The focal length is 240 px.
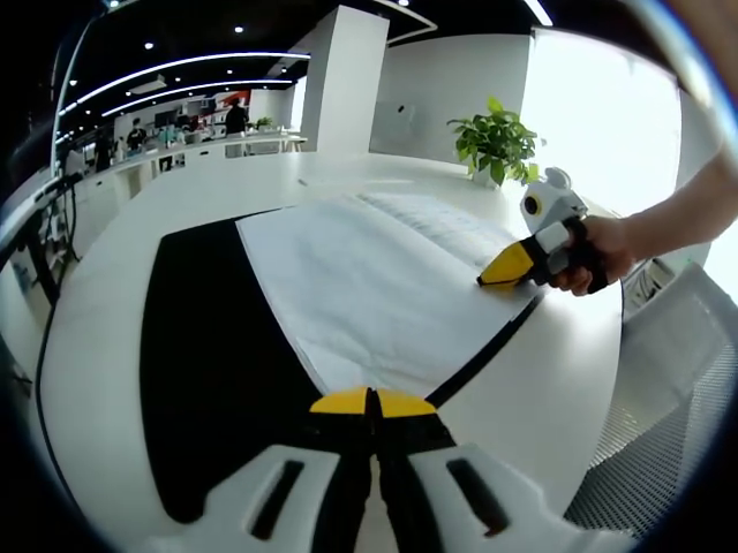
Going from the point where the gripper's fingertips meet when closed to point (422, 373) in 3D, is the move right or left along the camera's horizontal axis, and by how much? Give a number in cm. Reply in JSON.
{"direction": "right", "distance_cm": 2.6}

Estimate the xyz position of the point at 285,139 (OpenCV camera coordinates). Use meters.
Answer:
(-0.900, -1.417, 2.113)

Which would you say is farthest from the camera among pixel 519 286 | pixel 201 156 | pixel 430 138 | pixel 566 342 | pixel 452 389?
pixel 430 138

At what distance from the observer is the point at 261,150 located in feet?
11.28

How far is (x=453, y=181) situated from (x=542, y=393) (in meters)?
0.76

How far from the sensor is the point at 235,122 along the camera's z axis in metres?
3.15

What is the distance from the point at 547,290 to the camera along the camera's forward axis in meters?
0.24

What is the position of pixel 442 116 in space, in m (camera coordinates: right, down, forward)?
(0.890, -2.040, 2.520)

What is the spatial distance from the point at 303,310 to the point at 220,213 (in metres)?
0.25

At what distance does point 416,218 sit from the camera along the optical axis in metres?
0.32

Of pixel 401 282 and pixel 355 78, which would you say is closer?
pixel 401 282

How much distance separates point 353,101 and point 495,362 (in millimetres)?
3102

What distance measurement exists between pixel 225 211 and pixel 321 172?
32.4 cm

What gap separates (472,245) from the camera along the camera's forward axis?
0.27m

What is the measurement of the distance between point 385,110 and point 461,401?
12.563ft

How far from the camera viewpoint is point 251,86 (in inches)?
177.39

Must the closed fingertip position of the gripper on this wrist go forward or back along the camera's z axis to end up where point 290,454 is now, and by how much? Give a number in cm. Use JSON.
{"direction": "back", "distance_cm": 6.2}

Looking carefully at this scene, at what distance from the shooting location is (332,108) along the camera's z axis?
7.497 feet

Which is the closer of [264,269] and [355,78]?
[264,269]

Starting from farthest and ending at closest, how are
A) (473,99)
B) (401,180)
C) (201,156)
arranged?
(473,99)
(201,156)
(401,180)

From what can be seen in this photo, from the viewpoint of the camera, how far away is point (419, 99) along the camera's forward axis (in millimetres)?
2672

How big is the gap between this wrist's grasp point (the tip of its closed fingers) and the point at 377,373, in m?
0.02

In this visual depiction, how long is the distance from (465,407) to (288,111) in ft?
25.30

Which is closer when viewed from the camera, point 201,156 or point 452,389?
point 452,389

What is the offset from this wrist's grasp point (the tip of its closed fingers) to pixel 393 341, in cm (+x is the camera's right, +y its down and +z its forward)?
(1.0, -1.7, 3.8)

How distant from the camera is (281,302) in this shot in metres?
0.17

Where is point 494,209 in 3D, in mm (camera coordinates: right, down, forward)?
(297, -165, 525)
